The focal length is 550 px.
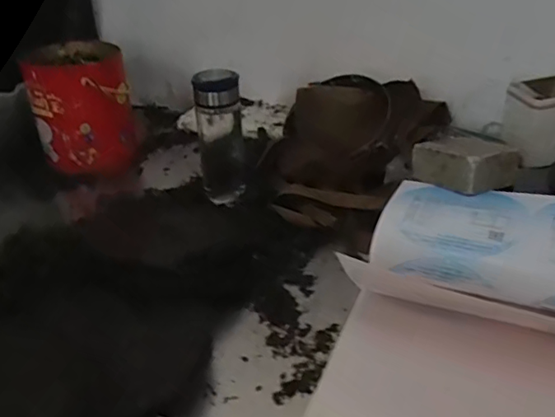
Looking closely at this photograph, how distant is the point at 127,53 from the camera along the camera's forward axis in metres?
1.095

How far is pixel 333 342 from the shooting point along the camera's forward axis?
0.586 metres

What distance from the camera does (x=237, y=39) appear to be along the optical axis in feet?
3.404

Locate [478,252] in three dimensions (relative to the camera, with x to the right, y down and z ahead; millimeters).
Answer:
(221, 48, 604)

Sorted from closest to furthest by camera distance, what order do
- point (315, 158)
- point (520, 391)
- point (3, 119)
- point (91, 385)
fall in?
point (91, 385), point (520, 391), point (315, 158), point (3, 119)

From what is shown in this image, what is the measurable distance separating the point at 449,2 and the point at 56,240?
0.660m

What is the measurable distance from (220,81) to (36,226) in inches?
13.20

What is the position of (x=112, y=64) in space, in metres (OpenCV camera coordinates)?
(-0.277, -0.241, 0.925)

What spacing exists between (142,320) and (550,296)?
427 millimetres

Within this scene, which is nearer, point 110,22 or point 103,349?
point 103,349

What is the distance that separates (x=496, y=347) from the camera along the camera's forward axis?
0.564 meters

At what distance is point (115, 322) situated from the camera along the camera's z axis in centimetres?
55.4

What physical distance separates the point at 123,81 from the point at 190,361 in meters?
0.550

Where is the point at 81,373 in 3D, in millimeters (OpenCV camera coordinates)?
(-168, 141, 471)

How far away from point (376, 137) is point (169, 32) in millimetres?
473

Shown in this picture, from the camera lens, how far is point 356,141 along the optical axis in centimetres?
82.9

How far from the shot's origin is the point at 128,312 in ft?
1.886

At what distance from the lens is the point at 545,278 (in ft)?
1.908

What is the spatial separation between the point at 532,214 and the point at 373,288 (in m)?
0.212

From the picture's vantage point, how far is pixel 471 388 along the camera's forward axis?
1.722 feet

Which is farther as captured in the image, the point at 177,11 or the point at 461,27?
the point at 177,11

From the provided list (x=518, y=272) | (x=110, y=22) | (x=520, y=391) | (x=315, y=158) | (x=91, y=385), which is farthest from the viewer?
(x=110, y=22)
